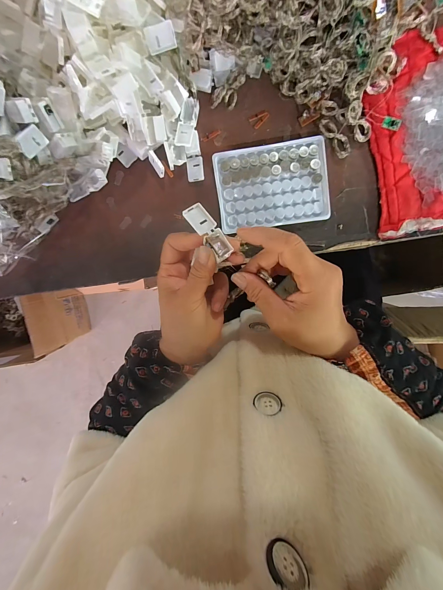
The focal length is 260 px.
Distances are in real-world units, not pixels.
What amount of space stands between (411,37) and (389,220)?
0.644 feet

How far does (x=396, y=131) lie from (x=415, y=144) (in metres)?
0.03

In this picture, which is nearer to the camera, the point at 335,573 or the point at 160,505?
the point at 335,573

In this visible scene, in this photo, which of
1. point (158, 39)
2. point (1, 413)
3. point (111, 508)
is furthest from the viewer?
point (1, 413)

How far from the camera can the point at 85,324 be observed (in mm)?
1071

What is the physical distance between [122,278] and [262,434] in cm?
24.9

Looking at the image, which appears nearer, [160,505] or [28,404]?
[160,505]

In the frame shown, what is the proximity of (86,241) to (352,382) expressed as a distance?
33.7 cm

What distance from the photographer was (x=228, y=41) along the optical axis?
0.860 ft

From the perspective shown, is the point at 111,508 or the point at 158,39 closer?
the point at 111,508

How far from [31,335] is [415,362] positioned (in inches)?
37.36

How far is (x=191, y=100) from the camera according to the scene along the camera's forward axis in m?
0.30

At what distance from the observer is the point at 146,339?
0.30 m

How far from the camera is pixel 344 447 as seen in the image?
0.591 feet

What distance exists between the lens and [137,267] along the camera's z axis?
13.28 inches

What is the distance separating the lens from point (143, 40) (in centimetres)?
24.4

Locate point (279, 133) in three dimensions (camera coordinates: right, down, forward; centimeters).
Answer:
(6.9, -19.2, 30.9)

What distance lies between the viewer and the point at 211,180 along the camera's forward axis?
315 millimetres

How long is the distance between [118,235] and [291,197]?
22.1 cm

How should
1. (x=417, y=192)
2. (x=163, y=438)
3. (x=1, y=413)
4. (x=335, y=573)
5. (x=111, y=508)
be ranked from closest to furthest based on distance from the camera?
(x=335, y=573), (x=111, y=508), (x=163, y=438), (x=417, y=192), (x=1, y=413)

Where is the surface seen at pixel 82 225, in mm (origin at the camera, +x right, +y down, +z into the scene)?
(-176, -89, 329)

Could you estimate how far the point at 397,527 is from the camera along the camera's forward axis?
14.9cm

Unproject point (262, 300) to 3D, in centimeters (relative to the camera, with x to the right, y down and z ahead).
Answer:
(3.7, 0.5, 23.2)
